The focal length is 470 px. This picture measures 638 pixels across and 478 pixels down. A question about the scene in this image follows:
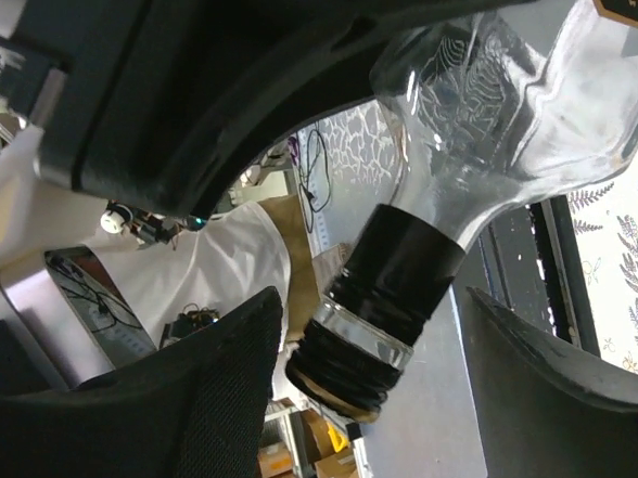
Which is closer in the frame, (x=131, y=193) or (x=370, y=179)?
(x=131, y=193)

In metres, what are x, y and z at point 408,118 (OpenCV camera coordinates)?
(0.024, -0.032, 0.124)

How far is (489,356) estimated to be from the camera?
0.349 ft

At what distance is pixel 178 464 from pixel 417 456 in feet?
2.005

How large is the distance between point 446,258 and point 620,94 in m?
0.056

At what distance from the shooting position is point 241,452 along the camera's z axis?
0.338ft

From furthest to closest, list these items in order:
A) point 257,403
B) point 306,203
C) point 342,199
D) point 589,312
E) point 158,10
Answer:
1. point 306,203
2. point 342,199
3. point 589,312
4. point 257,403
5. point 158,10

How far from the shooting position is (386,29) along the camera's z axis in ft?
0.268

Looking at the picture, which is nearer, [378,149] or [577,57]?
[577,57]

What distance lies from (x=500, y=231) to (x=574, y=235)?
73 millimetres

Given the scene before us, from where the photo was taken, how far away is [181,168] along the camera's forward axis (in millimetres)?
67

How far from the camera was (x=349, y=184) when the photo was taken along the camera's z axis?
632mm

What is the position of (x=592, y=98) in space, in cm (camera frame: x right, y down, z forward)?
(6.4, -3.3, 10.2)

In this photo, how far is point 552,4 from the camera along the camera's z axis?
100mm

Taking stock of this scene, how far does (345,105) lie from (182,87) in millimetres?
94

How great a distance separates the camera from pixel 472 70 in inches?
4.41

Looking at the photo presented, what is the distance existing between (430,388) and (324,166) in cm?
35.6

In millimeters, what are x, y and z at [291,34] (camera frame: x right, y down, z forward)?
(-4, -31, 72)

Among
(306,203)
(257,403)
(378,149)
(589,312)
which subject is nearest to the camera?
(257,403)

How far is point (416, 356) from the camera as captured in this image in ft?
1.787

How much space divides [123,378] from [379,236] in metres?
0.062

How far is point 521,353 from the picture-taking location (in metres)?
0.086

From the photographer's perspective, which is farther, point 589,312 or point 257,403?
point 589,312
